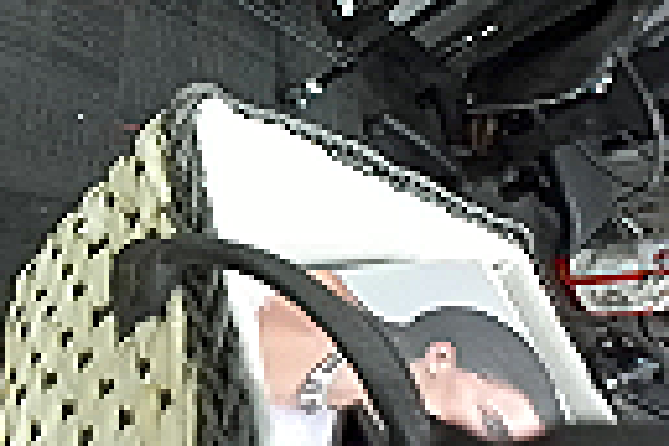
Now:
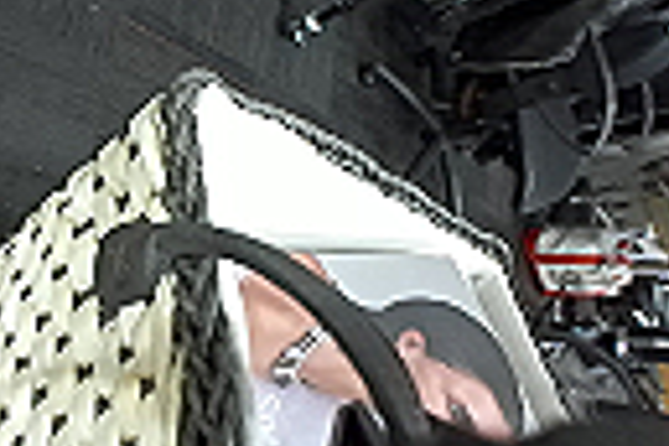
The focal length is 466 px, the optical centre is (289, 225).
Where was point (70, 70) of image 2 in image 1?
[63, 191]
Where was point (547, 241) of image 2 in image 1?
[580, 261]
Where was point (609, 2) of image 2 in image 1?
[633, 23]
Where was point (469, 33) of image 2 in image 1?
[480, 74]
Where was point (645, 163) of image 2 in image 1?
[664, 165]
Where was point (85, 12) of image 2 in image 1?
[73, 125]
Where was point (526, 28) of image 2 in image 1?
[544, 62]
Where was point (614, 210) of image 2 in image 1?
[640, 216]
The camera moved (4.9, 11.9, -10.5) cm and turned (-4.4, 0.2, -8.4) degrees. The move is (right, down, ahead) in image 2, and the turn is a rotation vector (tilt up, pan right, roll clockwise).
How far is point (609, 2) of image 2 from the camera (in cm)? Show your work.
In image 1: (633, 23)
Lens distortion: small
Corrected for the turn = (633, 23) rotated by (4.4, -0.2, 8.4) degrees = (671, 35)
Parallax in x = 671 − 609 = 62 px
Pixels from centre = 671 − 289 = 382 px
Depth = (focal length × move right − pixels from centre × move ahead) ÷ parallax = (466 × 4.9 − 382 × (-10.5)) ÷ 62 = (2283.4 − (-4011)) ÷ 62 = 6294.4 ÷ 62 = 101.5 cm
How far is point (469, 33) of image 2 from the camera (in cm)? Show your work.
In image 1: (480, 74)
Lens distortion: small
Corrected for the turn = (480, 74) rotated by (4.4, -0.2, 8.4) degrees = (506, 64)
Parallax in x = 506 − 469 = 37 px
Pixels from centre = 506 − 289 = 217 px
Depth = (focal length × move right − pixels from centre × move ahead) ÷ parallax = (466 × 4.9 − 217 × (-10.5)) ÷ 37 = (2283.4 − (-2278.5)) ÷ 37 = 4561.9 ÷ 37 = 123.3 cm
